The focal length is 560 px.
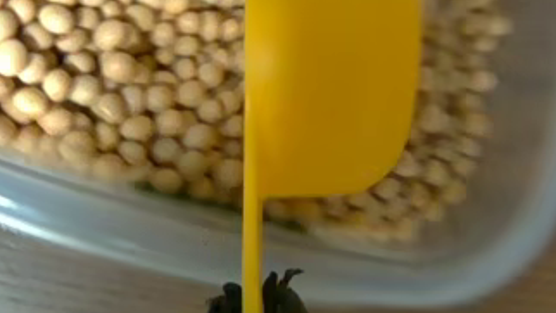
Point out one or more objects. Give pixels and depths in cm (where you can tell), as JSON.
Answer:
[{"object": "clear tub", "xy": [522, 180]}, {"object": "bright yellow scoop", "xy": [332, 40], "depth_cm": 9.7}]

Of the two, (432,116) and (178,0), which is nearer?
(178,0)

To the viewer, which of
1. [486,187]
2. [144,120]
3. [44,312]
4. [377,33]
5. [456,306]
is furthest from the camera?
[456,306]

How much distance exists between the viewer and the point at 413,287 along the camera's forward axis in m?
0.128

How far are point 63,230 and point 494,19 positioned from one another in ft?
0.403

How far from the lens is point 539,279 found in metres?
0.228

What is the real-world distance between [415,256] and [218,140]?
0.054 meters

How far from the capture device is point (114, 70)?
0.388 ft

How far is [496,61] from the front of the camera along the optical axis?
0.510 ft

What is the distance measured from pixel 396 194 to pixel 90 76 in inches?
3.20

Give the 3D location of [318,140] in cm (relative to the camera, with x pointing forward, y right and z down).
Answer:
(10.0, 0.7, -0.3)

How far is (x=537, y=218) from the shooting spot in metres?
0.134

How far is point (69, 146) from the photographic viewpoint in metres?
0.114

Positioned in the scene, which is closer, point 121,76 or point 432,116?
point 121,76

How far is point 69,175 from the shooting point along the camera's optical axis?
0.111m

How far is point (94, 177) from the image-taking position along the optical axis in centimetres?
11.6

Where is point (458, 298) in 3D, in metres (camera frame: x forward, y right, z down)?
(0.130, 0.040, 0.032)

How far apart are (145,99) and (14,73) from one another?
0.028 meters
